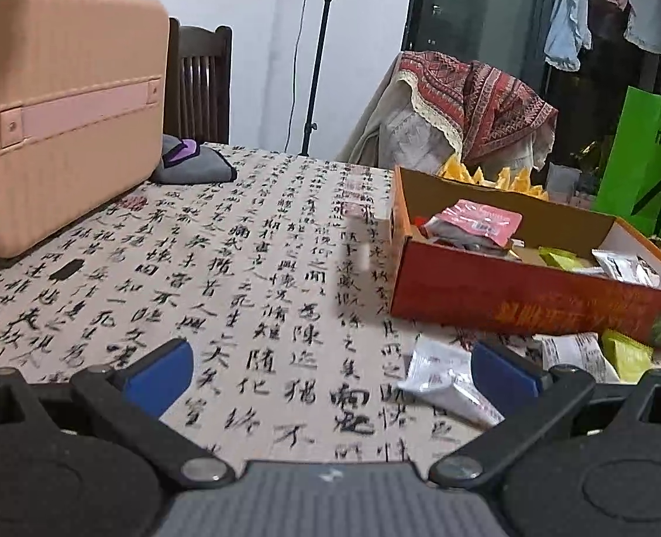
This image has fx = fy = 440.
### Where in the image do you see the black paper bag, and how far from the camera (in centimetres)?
black paper bag not visible

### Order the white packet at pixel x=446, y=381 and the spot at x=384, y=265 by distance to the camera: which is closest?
the white packet at pixel x=446, y=381

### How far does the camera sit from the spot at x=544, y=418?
around 7.5 centimetres

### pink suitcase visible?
yes

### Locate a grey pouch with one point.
x=194, y=164

